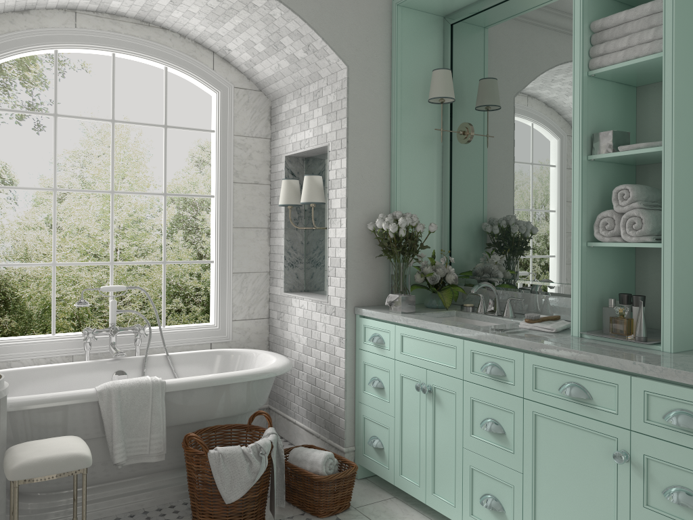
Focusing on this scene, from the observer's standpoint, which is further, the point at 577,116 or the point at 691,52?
the point at 577,116

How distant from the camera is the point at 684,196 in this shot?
2518 mm

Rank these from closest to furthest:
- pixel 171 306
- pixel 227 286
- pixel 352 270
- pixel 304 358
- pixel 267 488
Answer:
pixel 267 488
pixel 352 270
pixel 304 358
pixel 227 286
pixel 171 306

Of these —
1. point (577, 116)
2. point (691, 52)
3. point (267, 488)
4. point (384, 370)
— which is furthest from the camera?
point (384, 370)

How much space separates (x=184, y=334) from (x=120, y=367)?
62cm

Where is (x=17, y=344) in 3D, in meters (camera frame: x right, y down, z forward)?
(-2.22, 0.74, 4.04)

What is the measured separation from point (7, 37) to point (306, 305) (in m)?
2.73

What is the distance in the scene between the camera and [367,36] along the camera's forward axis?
408 centimetres

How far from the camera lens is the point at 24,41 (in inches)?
160

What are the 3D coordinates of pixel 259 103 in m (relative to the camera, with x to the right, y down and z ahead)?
(-0.72, -1.08, 4.97)

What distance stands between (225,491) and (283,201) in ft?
7.06

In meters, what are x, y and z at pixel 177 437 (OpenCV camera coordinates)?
(-1.02, 1.23, 3.64)

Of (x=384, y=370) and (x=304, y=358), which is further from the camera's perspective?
(x=304, y=358)

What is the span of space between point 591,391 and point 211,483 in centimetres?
195

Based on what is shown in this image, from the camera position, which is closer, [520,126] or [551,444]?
[551,444]

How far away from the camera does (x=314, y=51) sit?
13.3ft

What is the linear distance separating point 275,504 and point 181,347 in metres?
1.58

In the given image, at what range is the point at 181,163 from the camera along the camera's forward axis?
32.0ft

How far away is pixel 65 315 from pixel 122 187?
2.08 meters

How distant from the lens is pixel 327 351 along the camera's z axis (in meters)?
4.18

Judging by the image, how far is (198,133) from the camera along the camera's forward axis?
990 centimetres

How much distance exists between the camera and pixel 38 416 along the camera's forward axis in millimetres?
3180

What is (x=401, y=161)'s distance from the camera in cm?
416
